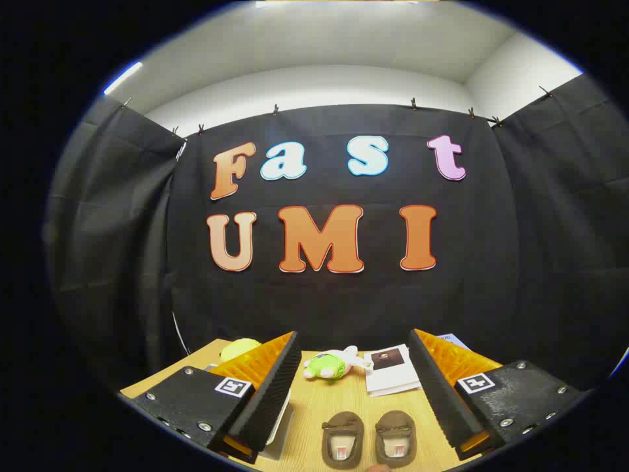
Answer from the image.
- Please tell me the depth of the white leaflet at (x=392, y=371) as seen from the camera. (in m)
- approximately 0.48 meters
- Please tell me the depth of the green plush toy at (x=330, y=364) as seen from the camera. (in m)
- approximately 0.50 meters
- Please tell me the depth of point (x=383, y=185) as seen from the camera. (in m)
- approximately 0.84 meters
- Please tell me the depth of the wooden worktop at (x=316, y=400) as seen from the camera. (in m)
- approximately 0.42 meters
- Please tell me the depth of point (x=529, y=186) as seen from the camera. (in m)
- approximately 0.58 meters
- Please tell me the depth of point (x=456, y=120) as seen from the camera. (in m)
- approximately 0.81 meters
